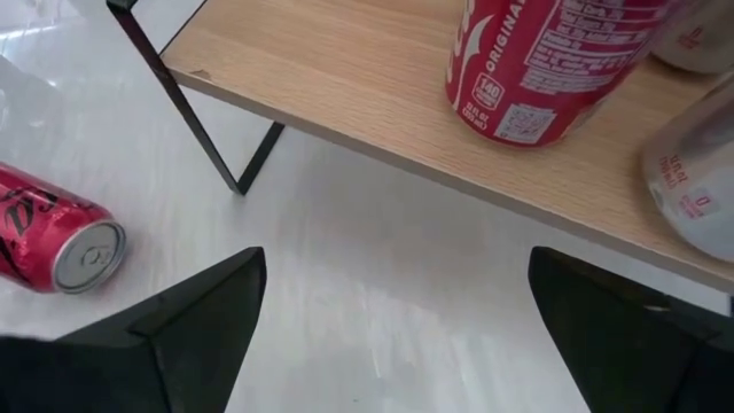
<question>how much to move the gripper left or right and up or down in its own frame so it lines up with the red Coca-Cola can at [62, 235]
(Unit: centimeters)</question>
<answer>In gripper coordinates, pointing the fingers straight at the red Coca-Cola can at [62, 235] calls for a shift of 20 centimeters left and 4 centimeters down.</answer>
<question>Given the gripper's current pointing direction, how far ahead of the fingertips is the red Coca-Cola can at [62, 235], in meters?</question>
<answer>The forward distance from the fingertips along the gripper's pointing direction to the red Coca-Cola can at [62, 235] is 0.11 meters.</answer>
